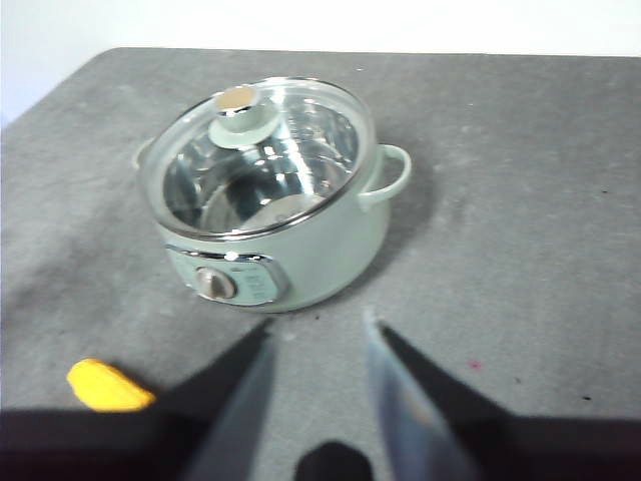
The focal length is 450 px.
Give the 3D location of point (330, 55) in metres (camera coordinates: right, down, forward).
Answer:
(0.003, -0.325, 0.802)

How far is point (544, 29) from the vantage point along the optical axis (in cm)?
66.0

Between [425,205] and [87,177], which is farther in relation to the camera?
[87,177]

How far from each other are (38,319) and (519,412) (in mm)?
526

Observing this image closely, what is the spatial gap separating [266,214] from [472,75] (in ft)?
1.268

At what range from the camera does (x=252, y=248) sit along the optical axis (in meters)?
0.379

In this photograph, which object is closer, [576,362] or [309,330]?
[576,362]

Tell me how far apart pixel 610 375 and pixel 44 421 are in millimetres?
427

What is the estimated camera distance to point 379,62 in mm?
756

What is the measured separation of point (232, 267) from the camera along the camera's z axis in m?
0.391

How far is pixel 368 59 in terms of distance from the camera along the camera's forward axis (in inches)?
30.34

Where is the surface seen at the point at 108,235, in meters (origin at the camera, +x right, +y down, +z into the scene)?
(-0.294, -0.004, 0.606)

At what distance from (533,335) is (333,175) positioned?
0.266 m

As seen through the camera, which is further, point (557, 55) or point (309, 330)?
point (557, 55)

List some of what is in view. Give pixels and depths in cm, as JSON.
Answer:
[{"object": "pot", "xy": [291, 252], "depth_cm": 38.9}, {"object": "corn", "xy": [104, 386], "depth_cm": 43.1}]

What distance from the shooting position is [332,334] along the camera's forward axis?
1.475ft

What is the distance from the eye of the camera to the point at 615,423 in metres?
0.062

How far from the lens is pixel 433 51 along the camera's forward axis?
74.6cm
